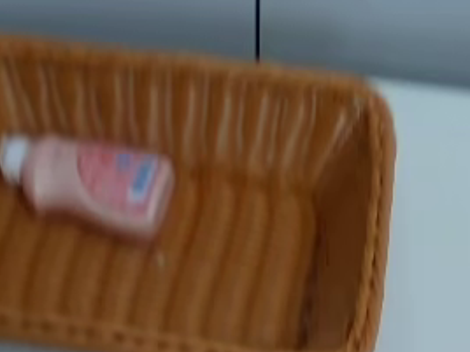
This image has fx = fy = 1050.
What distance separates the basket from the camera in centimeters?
65 cm
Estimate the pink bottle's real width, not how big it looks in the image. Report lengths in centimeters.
5 cm
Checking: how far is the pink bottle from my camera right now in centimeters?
66 cm
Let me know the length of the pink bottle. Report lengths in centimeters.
11 cm
